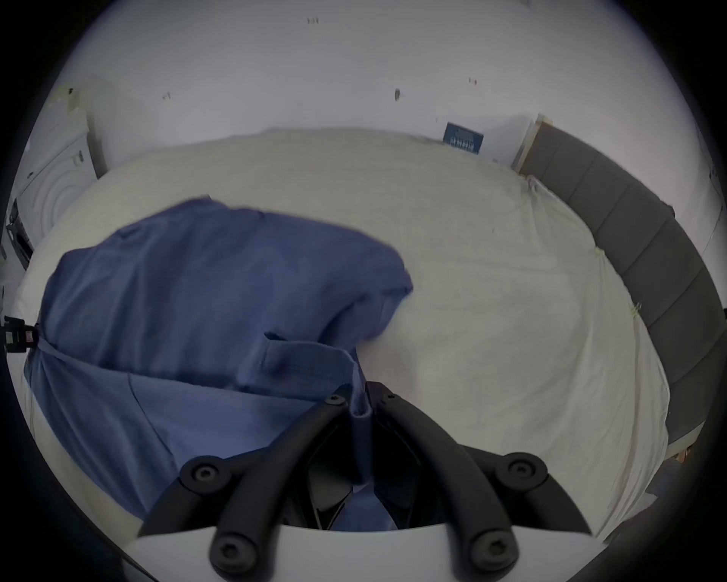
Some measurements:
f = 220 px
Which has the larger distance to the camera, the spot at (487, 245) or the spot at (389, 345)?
The spot at (487, 245).

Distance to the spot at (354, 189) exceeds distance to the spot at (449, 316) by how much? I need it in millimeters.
Approximately 114 mm.

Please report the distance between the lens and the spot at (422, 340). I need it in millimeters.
Approximately 170 mm.

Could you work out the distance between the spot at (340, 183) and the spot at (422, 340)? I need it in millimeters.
Approximately 266 mm.

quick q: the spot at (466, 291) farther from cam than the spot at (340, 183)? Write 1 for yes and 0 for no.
0

